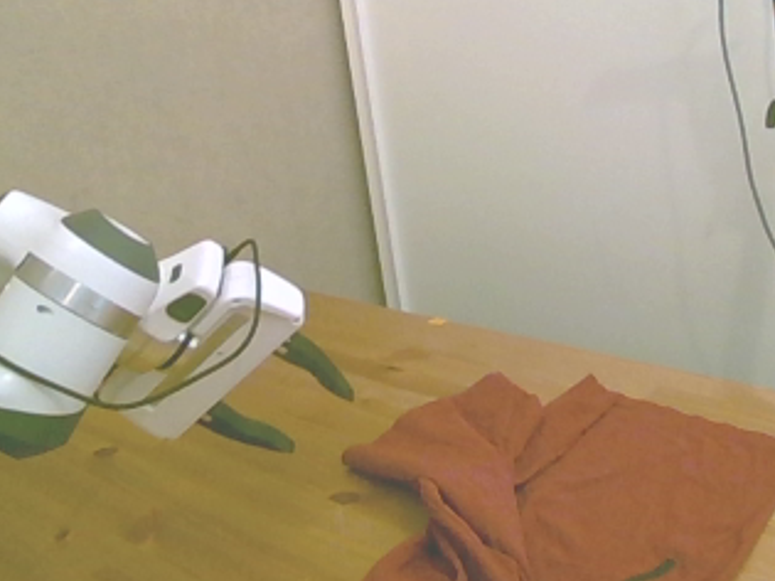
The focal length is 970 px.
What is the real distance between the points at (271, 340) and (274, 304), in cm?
4.3
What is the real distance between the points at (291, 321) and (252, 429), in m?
0.144
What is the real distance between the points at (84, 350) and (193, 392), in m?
0.193
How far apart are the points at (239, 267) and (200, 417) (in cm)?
16.5
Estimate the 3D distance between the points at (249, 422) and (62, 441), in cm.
23.5
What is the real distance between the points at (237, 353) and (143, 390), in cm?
9.4
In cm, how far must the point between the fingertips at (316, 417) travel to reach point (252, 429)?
6.0
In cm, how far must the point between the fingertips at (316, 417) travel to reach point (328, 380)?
6.0
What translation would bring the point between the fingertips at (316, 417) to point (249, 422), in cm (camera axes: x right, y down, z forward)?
-6.1, 0.2, -1.0
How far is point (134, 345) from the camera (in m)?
0.795
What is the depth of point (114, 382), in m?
0.868
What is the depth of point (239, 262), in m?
0.830
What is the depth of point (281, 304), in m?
0.817
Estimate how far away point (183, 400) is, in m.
0.867
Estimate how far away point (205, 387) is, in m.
0.861
